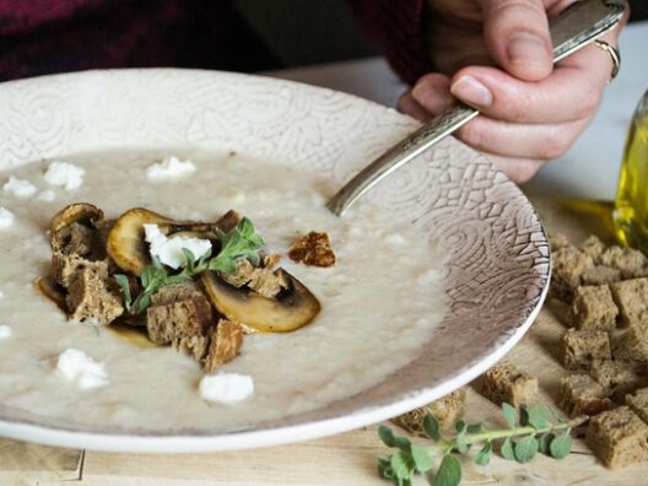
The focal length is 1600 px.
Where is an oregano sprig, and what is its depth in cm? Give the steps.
Location: (193, 265)
Opposite edges: (122, 298), (259, 235)
Apparent size = √((259 − 122)² + (298 − 235)²) = 151 px
True size ≈ 5.0 cm
Depth = focal length × true size ÷ apparent size = 1600 × 5.0 ÷ 151 = 53.0 cm
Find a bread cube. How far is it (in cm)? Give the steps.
Location: (437, 409)
Opposite edges: (398, 425), (464, 401)
Apparent size = √((464 − 398)² + (425 − 401)²) = 70 px
True size ≈ 2.3 cm
Depth = focal length × true size ÷ apparent size = 1600 × 2.3 ÷ 70 = 52.6 cm
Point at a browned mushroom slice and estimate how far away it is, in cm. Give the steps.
Location: (136, 244)
Opposite edges: (106, 246), (239, 216)
Apparent size = √((239 − 106)² + (246 − 216)²) = 136 px
True size ≈ 4.7 cm
Depth = focal length × true size ÷ apparent size = 1600 × 4.7 ÷ 136 = 55.3 cm
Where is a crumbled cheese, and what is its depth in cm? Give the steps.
Location: (173, 246)
Opposite edges: (146, 241), (210, 249)
Apparent size = √((210 − 146)² + (249 − 241)²) = 64 px
True size ≈ 2.2 cm
Depth = focal length × true size ÷ apparent size = 1600 × 2.2 ÷ 64 = 55.0 cm
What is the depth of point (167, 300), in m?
0.517
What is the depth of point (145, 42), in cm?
84.1
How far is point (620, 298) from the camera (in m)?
0.572
